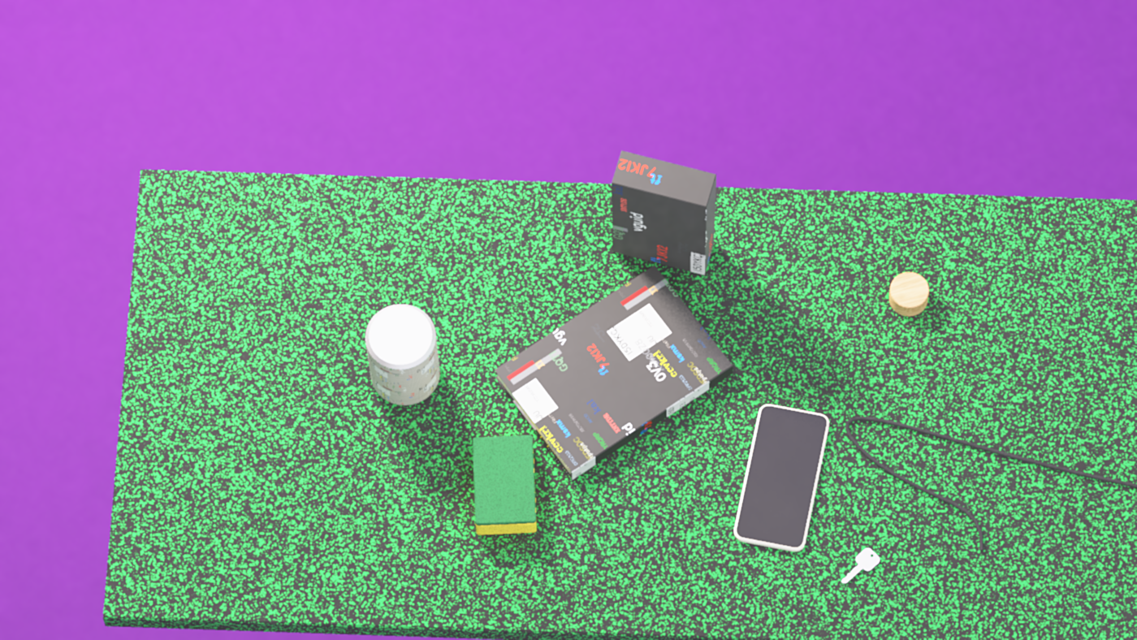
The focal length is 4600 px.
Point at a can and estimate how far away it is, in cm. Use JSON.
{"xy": [403, 354], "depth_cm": 482.1}
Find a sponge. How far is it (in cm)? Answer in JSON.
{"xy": [504, 485], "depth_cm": 484.4}
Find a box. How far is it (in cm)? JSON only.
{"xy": [663, 212], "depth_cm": 484.9}
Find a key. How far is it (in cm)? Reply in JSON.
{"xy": [863, 564], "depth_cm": 483.7}
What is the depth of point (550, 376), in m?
4.904
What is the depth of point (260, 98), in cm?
584.4
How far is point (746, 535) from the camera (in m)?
4.846
